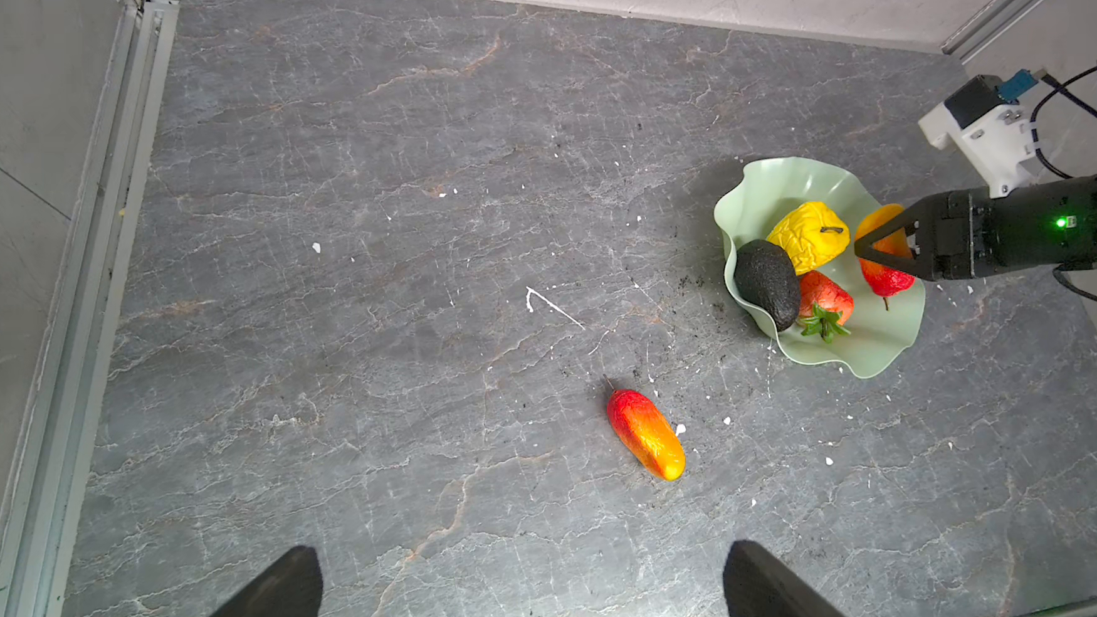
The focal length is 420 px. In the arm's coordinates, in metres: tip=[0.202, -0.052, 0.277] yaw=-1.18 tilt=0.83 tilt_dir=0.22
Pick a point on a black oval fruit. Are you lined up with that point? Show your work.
Black oval fruit: pixel (765, 275)
Spot straight below the gripper: (466, 522)
Gap right in the picture ≈ 0.283 m
Gap up in the picture ≈ 0.209 m
Picture right, in the arm's axes = (cos(yaw), sin(yaw)) = (cos(-1.18), sin(-1.18)) = (0.381, -0.925)
Picture up, in the arm's axes = (-sin(yaw), cos(yaw)) = (0.925, 0.381)
Move = gap right × picture right + gap up × picture up = 0.283 × (0.381, -0.925) + 0.209 × (0.925, 0.381) = (0.301, -0.182) m
Target = tip + move = (0.202, -0.052) + (0.301, -0.182) = (0.503, -0.234) m
Distance to move = √(0.301² + (-0.182)²) = 0.352 m
Lined up (within 0.02 m)? 0.352 ≥ 0.02, so no
